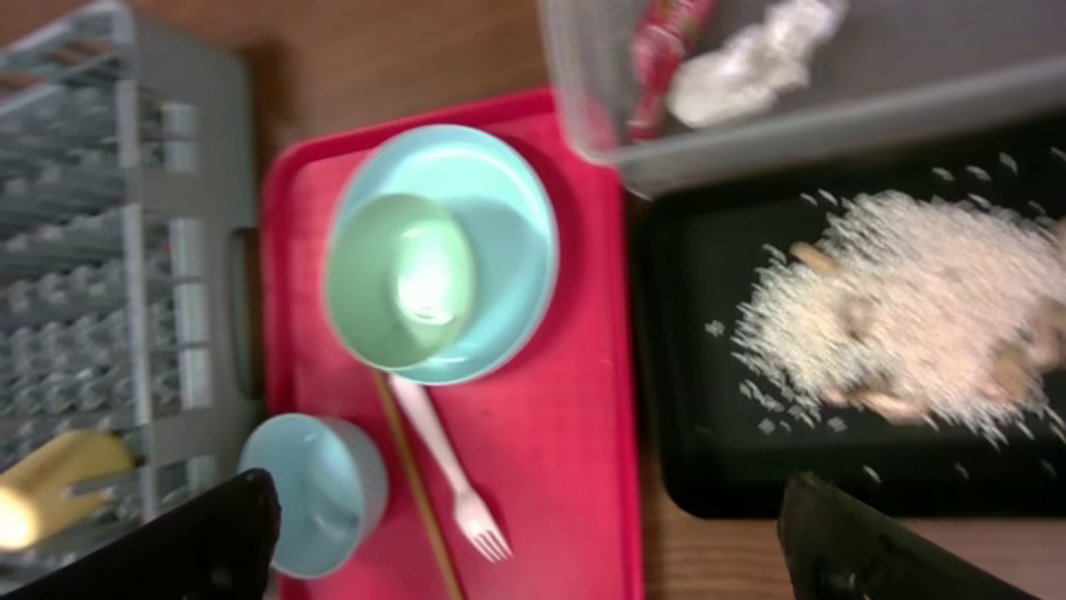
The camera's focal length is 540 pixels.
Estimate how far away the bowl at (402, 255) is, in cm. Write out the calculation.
Actual size: about 12.1 cm
Edges: (399, 194), (399, 369)
Size in the image = 369 - 194 = 175 px
Distance = focal length * actual size / size in the image = 540 * 12.1 / 175 = 37.3 cm
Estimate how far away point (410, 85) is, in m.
0.42
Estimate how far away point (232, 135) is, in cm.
46.4
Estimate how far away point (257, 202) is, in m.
0.47
